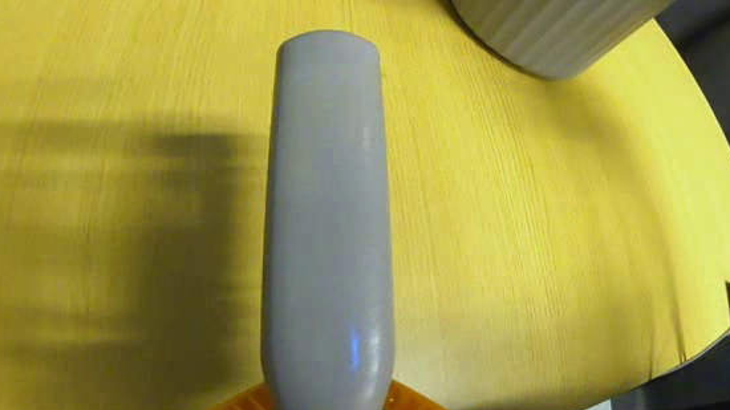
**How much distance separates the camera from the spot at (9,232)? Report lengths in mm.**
About 182 millimeters.

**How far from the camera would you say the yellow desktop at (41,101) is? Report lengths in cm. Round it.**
About 22 centimeters.

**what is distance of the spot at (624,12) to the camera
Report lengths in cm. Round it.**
About 26 centimeters.

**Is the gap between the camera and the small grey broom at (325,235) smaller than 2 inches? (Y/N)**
N.

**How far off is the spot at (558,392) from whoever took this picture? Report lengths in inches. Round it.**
About 10 inches.

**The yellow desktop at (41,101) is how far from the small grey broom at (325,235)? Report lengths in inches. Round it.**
About 10 inches.

